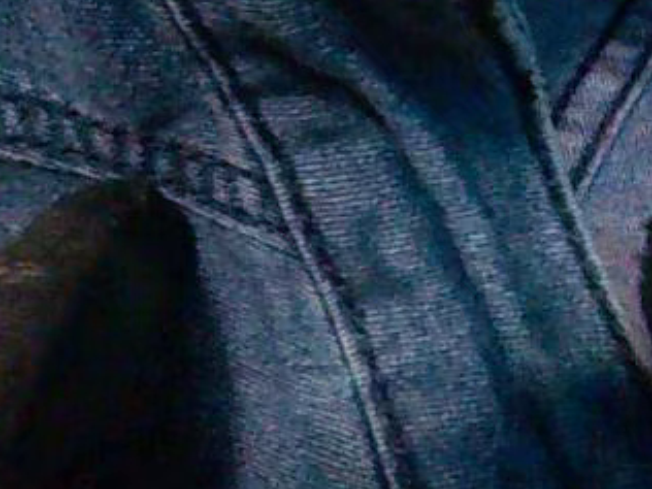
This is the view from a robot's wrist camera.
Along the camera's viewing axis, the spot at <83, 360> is 3.0 inches out.
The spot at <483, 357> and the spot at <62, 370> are 1.9 inches apart.
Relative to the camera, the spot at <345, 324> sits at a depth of 3.9 inches.
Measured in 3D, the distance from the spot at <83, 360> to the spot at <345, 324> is 1.3 inches.
